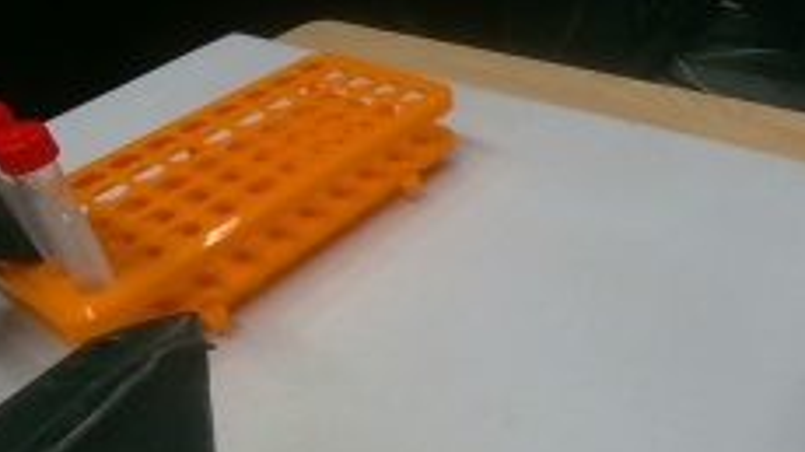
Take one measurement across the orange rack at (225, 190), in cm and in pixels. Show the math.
Real span ≈ 23.6 cm
Opposite edges: (28, 310), (448, 100)
Apparent span = sqrt((448 - 28)^2 + (310 - 100)^2) = 470 px
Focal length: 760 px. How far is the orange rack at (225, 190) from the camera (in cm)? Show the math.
Depth = focal length * real span / apparent span = 760 * 23.6 / 470 = 38.2 cm
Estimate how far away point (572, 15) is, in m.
1.611
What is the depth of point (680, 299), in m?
0.353
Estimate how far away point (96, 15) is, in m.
1.179
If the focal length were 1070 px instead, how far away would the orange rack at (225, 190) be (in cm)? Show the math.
Depth = focal length * real span / apparent span = 1070 * 23.6 / 470 = 53.7 cm
